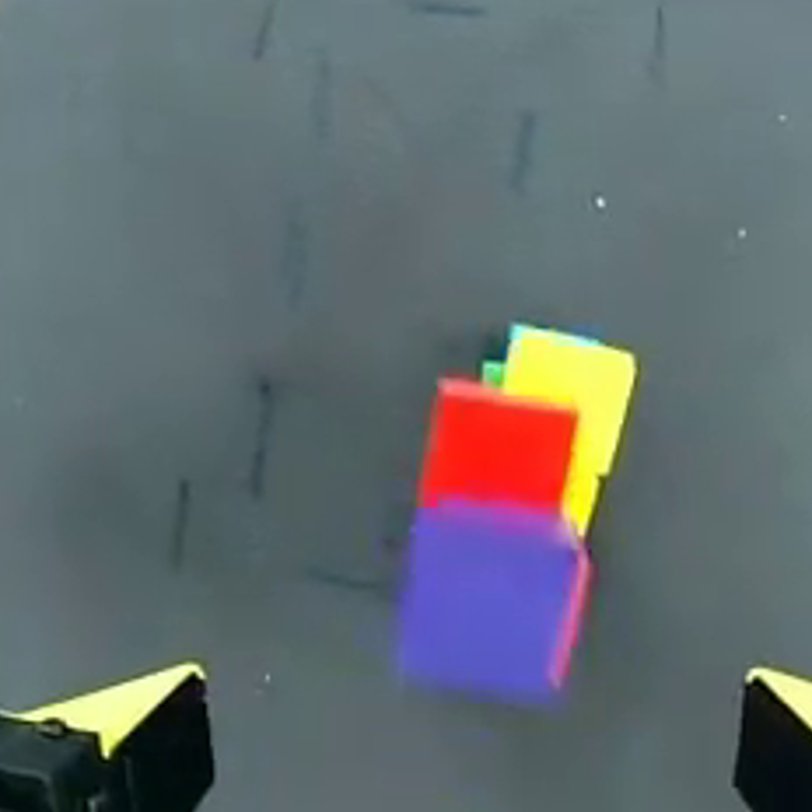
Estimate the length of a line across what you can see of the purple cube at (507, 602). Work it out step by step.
True size ≈ 3.8 cm
Edge pixels: (403, 588), (580, 613)
Size in pixels = √((580 - 403)² + (613 - 588)²) = 179 px
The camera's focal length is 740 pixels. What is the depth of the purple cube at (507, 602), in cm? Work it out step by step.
Depth = focal length · true size / size in pixels = 740 · 3.8 / 179 = 15.7 cm
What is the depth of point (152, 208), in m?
0.282
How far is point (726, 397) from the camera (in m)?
0.262
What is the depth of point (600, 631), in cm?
27.1
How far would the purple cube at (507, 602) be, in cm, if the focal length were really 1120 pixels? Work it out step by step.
Depth = focal length · true size / size in pixels = 1120 · 3.8 / 179 = 23.8 cm
